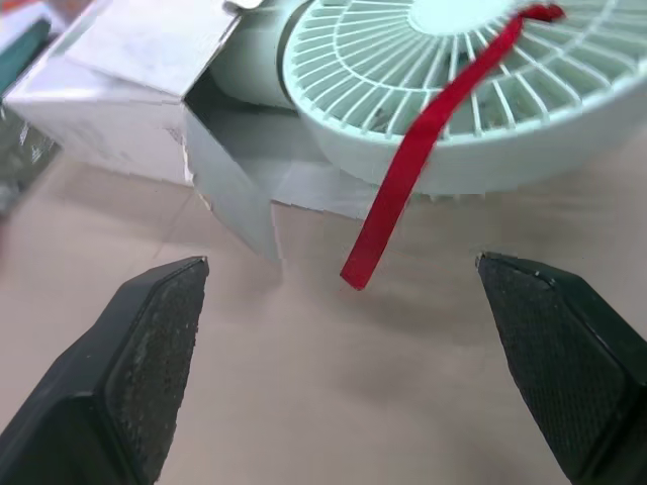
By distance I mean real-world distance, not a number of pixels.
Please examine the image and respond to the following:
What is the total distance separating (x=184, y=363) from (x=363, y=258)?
62 mm

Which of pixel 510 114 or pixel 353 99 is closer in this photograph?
pixel 510 114

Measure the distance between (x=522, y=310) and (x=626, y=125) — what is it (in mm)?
68

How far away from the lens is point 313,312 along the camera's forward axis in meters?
0.195

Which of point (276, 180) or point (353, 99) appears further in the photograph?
point (276, 180)

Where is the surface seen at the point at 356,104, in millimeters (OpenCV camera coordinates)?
(11, -48, 140)

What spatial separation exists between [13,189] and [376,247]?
0.439 meters

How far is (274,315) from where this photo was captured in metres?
0.204

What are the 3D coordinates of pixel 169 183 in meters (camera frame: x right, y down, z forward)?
(-0.126, -0.047, 0.320)

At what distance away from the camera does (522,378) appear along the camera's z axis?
0.083 meters

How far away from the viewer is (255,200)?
0.745 feet

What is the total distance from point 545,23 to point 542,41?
10mm

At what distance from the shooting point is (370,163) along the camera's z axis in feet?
0.447

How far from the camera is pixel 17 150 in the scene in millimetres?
401

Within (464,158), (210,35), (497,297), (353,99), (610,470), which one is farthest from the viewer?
(210,35)

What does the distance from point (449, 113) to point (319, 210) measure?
122 millimetres

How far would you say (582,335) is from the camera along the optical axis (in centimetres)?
6.4

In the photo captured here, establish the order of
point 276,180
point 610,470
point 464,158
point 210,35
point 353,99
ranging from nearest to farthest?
point 610,470 < point 464,158 < point 353,99 < point 210,35 < point 276,180

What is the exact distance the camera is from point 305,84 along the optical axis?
0.513 feet

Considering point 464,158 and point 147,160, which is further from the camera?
point 147,160

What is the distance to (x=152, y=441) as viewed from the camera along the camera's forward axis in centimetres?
6.5

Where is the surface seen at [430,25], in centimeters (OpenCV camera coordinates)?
(3.9, -8.1, 14.8)
